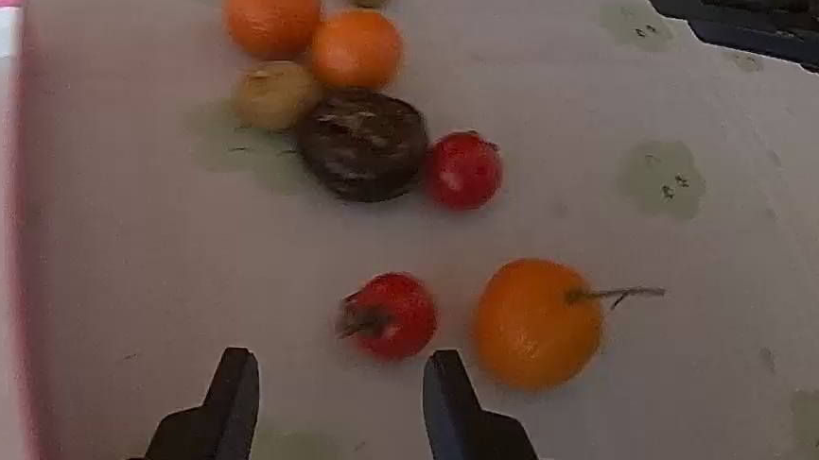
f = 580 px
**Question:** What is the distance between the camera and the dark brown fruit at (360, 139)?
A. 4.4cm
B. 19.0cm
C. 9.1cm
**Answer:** B

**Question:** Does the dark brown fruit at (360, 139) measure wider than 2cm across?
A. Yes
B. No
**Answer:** A

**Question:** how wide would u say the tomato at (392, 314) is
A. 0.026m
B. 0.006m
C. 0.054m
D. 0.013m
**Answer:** A

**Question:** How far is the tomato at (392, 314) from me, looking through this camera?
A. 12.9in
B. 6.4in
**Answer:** B

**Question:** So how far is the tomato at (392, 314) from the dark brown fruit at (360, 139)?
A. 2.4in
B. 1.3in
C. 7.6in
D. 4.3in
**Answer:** A

